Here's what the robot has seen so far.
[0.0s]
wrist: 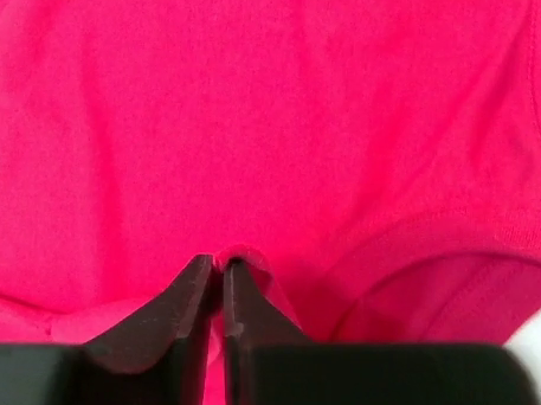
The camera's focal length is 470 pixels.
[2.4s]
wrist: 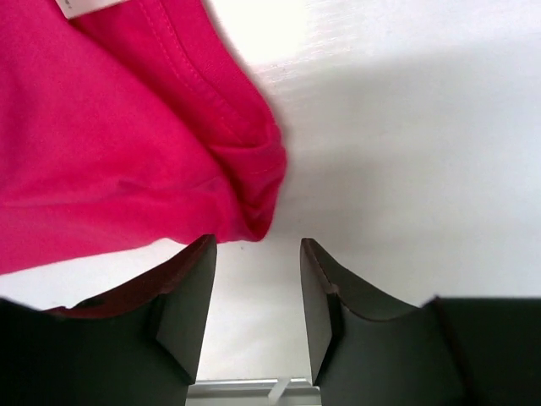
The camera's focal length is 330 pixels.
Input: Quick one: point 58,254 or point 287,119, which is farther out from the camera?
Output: point 58,254
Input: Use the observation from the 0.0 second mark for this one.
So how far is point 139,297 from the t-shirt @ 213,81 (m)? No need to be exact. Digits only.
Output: 0.13
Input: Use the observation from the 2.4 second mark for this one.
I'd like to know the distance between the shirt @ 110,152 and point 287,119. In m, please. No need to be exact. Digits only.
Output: 0.09
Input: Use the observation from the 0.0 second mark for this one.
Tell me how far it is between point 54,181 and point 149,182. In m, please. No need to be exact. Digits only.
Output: 0.07
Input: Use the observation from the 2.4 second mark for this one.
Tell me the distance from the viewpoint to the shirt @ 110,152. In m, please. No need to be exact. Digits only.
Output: 0.17
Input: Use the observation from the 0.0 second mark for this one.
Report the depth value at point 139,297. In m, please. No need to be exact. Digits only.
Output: 0.27
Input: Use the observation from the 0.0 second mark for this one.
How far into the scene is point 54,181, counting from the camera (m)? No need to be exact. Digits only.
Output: 0.28
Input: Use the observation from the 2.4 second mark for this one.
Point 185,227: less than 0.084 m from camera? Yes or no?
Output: No.
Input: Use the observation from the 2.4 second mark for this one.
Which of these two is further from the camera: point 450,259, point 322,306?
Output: point 450,259
